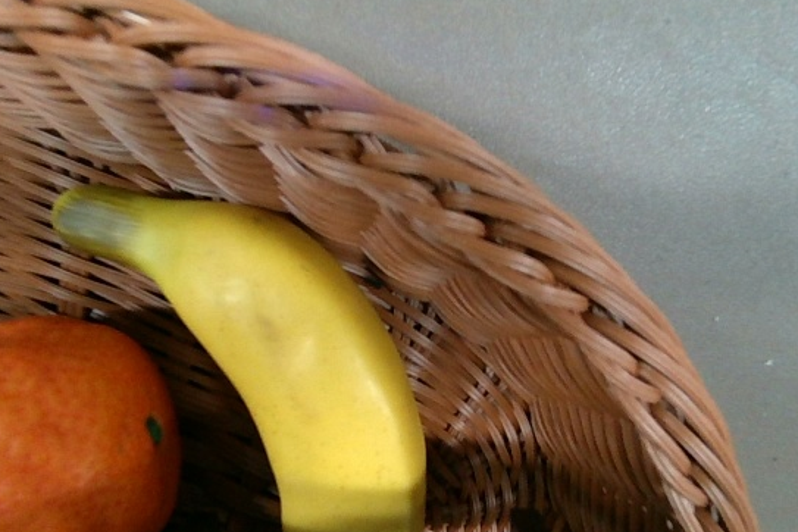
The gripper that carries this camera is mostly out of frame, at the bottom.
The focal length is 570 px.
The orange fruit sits 0.084 metres from the gripper's fingertips.
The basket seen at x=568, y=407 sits 0.069 metres from the gripper's fingertips.
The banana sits 0.073 metres from the gripper's fingertips.
